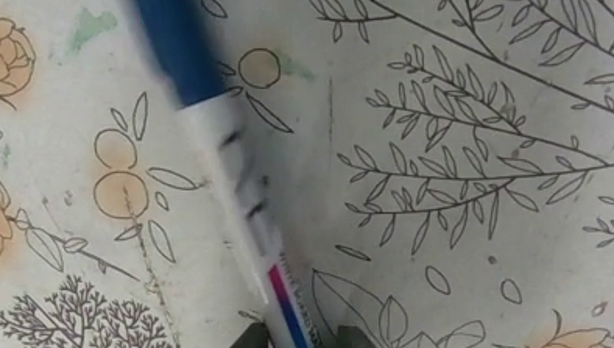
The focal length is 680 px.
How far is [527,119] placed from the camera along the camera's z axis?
0.430ft

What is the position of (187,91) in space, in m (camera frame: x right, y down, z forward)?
(-0.023, -0.016, 0.134)

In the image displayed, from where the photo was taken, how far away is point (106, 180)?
14.8 cm

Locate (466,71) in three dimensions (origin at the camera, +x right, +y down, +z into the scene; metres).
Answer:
(0.030, -0.019, 0.131)

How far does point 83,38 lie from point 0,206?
4.4 centimetres

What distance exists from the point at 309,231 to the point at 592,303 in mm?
61

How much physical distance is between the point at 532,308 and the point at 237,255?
0.06 m

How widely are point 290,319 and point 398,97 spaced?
51 mm

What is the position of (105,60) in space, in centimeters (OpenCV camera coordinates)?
(-4.1, -2.3, 14.1)

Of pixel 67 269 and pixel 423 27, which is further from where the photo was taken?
pixel 67 269

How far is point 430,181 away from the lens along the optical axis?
13.7 centimetres

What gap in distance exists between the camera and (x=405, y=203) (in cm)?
13.9

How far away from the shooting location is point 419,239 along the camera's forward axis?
0.14 m

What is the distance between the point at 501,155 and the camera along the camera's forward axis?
13.3 cm

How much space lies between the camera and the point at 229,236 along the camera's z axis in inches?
5.71

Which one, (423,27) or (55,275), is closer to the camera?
(423,27)

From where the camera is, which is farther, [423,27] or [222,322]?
[222,322]

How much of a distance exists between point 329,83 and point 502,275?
5.3 centimetres

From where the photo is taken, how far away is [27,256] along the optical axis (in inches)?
6.13

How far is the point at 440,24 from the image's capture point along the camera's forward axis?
0.425 feet

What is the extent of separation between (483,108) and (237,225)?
5.4cm
